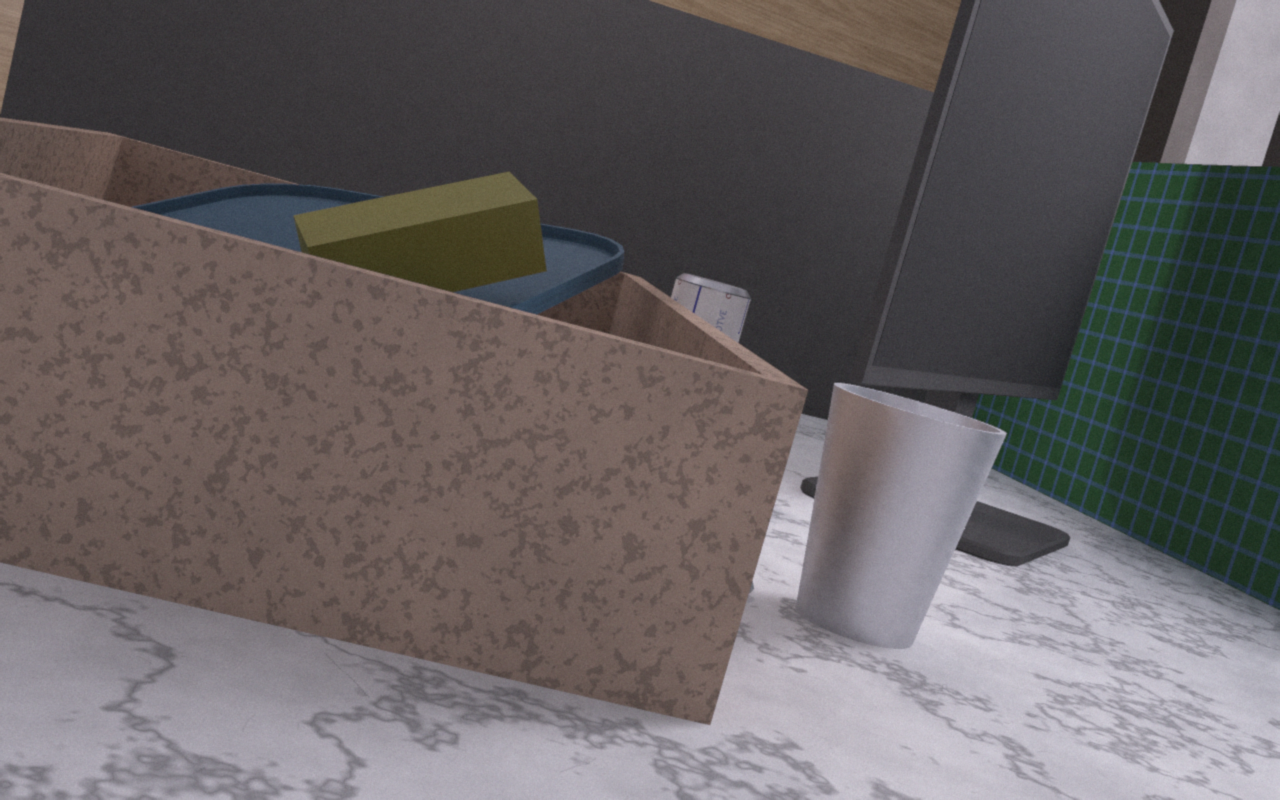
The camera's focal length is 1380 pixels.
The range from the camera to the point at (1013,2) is 0.834 m.
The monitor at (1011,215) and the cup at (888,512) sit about 0.422 m from each other.
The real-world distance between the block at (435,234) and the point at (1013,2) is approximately 0.401 m.
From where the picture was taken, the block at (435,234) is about 0.662 m away.
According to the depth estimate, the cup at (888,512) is 0.623 m from the camera.
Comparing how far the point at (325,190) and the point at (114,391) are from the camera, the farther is the point at (325,190).
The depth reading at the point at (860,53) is 4.774 m.
